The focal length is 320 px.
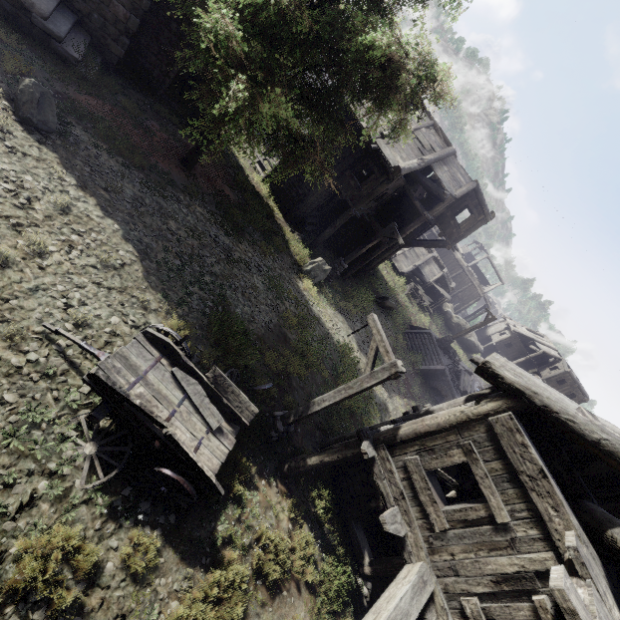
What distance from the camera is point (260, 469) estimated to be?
8060 millimetres

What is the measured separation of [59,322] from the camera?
239 inches

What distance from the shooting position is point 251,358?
1014 cm

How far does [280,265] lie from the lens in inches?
612

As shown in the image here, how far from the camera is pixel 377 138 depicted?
54.2 ft

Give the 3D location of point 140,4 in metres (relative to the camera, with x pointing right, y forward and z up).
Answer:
(-6.40, 12.06, 11.51)

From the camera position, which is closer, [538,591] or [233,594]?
[538,591]

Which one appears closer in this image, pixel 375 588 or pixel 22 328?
pixel 22 328

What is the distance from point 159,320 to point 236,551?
5.36 metres

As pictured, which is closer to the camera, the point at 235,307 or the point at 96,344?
the point at 96,344

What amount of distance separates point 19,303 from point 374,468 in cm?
773

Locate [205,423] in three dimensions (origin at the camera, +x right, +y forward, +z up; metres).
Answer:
(-2.15, 6.56, -2.34)

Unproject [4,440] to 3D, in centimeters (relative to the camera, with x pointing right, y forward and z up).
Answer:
(-440, 456, -188)

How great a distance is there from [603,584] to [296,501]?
603cm

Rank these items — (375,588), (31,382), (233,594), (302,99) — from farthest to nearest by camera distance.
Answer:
(302,99)
(375,588)
(233,594)
(31,382)

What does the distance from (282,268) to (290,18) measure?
936 centimetres

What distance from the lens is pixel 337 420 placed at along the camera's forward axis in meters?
12.1

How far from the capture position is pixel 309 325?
14340 mm

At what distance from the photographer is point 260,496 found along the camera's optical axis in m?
7.63

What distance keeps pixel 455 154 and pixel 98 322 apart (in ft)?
70.2

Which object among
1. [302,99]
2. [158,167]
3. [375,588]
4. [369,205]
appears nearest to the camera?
[375,588]

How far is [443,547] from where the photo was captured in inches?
242

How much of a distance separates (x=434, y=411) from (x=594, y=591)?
187 inches
